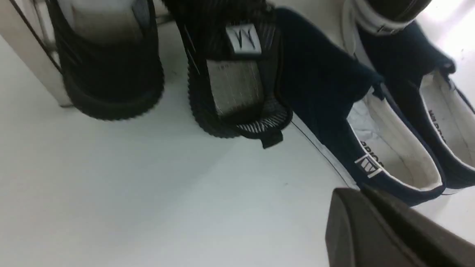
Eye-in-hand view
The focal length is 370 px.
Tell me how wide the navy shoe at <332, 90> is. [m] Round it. The physical width of the navy shoe at <332, 90> comes out to 0.08 m.
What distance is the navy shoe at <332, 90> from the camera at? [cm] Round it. The distance between the lens and the navy shoe at <332, 90> is 38 cm.
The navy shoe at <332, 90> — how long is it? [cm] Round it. Along its longest axis, the navy shoe at <332, 90> measures 26 cm.
